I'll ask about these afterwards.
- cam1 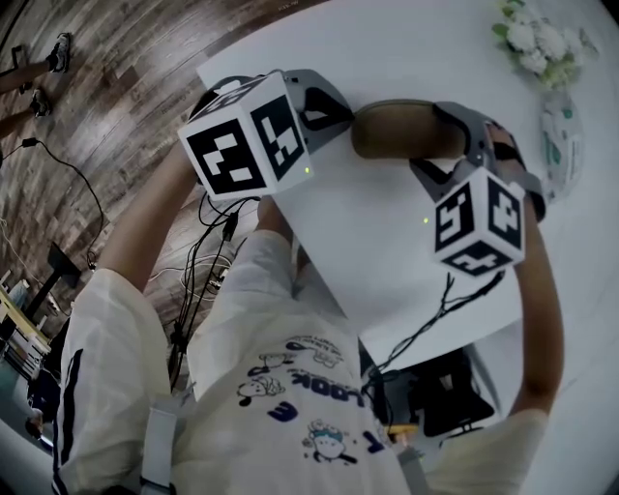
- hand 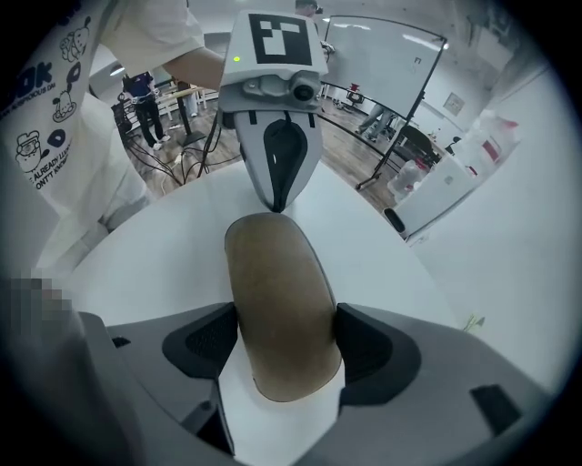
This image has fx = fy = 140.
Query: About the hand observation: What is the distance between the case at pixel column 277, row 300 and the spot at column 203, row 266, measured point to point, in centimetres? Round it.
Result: 11 cm
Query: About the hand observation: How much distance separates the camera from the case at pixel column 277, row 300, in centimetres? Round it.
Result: 7 cm
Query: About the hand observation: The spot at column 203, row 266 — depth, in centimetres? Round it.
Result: 14 cm
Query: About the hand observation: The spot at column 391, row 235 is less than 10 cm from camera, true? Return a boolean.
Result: False
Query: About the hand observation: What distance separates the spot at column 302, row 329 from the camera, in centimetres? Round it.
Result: 7 cm
